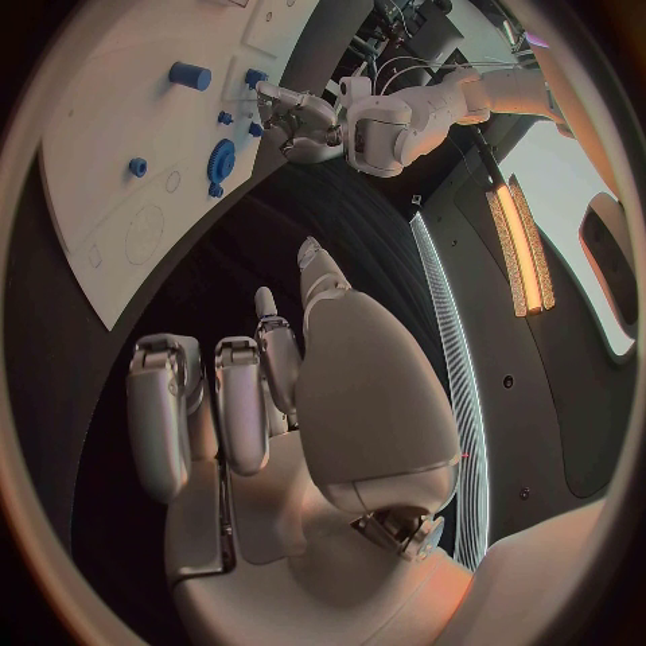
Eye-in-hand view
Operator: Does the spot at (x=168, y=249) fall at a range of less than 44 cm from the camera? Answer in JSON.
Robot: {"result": true}
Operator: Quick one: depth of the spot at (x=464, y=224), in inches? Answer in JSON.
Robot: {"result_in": 67.2}
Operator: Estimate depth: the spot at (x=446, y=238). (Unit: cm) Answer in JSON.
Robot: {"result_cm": 193.8}
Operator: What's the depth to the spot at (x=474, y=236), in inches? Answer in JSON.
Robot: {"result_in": 60.3}
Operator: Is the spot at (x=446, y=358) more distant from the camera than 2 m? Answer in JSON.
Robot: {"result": false}
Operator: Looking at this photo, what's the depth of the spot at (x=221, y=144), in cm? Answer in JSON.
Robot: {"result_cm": 19.2}
